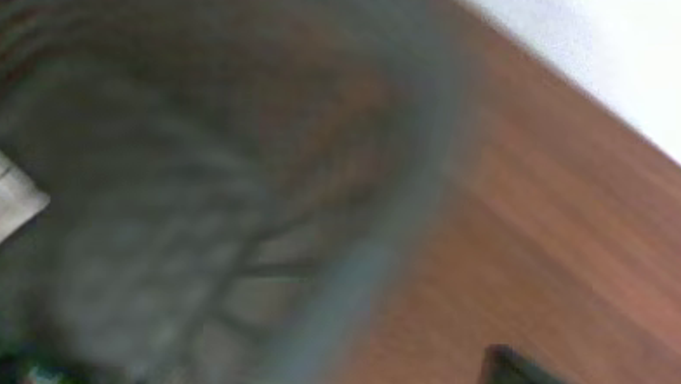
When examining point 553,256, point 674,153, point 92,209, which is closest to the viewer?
point 92,209

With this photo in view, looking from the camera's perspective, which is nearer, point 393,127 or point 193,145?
point 193,145

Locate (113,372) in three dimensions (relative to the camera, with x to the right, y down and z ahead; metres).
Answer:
(-0.166, 0.133, 0.396)

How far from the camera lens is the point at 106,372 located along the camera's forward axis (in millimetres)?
395

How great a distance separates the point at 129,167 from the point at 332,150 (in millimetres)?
175

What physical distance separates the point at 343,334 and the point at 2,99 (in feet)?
1.071

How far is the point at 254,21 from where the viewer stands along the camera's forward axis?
0.509 metres

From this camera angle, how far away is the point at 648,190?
1.835 ft

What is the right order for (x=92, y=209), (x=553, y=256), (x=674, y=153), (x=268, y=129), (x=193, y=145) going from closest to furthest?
(x=92, y=209) < (x=193, y=145) < (x=268, y=129) < (x=553, y=256) < (x=674, y=153)

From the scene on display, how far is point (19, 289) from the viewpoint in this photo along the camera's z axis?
393 mm

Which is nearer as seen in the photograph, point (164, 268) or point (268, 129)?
point (164, 268)

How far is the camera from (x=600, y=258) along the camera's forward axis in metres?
0.533

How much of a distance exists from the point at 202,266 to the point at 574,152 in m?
0.355

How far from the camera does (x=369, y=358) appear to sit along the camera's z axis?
467 millimetres

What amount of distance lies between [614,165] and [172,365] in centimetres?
43.1

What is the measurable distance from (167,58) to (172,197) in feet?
0.409

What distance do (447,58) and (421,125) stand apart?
74mm

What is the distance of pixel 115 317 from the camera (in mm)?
405

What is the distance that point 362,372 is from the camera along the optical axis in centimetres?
46.4

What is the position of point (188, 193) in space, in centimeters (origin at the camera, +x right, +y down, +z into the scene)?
(-12.2, 0.1, 43.8)

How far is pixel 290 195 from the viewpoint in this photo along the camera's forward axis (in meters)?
0.482

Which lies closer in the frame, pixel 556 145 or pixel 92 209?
pixel 92 209

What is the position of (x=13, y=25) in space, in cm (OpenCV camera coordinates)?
(-22.8, -11.6, 36.2)
